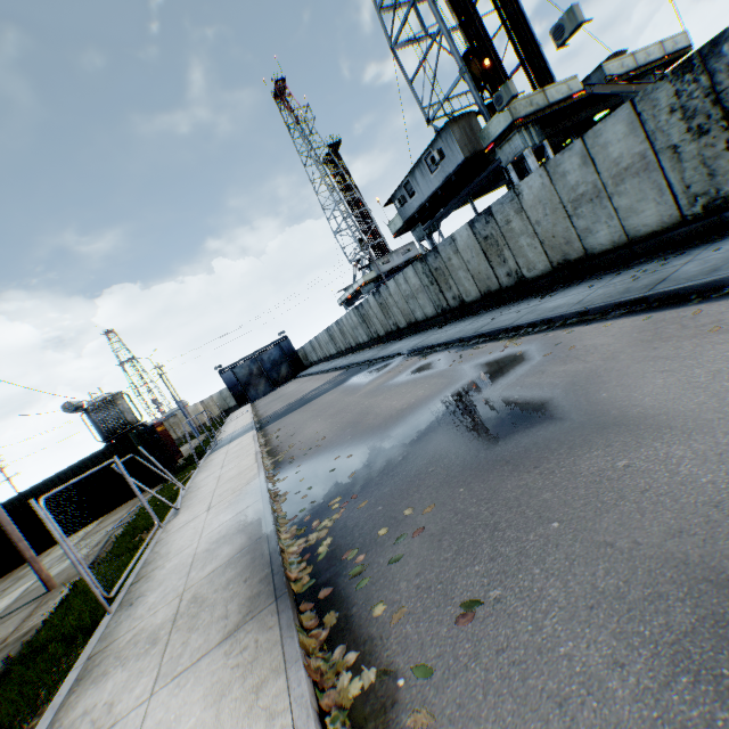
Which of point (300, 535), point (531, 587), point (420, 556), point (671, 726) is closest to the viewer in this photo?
point (671, 726)

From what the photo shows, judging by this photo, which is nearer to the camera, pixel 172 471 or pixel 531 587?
pixel 531 587

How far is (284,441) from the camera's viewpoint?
1291 cm

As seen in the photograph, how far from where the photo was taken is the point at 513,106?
50.1ft

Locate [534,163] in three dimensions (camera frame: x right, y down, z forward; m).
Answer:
(7.33, -8.65, 15.68)

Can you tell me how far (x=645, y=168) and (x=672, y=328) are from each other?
5219 millimetres

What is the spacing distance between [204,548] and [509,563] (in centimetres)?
554

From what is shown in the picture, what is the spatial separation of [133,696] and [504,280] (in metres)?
14.1

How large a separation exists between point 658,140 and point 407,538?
9.67m

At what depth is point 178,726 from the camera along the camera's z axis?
2941mm

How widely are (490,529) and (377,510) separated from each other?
5.94 feet

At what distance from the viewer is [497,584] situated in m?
2.86

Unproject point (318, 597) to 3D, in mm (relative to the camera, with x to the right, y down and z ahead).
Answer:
(-489, 2469, 3863)

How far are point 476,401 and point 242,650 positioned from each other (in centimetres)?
504

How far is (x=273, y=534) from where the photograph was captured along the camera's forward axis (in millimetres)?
5430

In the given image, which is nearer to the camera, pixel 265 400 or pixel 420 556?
pixel 420 556

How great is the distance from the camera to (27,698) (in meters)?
4.72

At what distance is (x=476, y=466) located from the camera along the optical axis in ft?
15.2

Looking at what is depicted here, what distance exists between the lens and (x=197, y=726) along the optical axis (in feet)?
9.31

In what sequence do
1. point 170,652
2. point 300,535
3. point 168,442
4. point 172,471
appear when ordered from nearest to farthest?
point 170,652
point 300,535
point 172,471
point 168,442

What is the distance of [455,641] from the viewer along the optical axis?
2600 millimetres

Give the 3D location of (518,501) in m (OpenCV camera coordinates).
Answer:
(1.53, 1.36, 3.61)

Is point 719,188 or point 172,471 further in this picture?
point 172,471
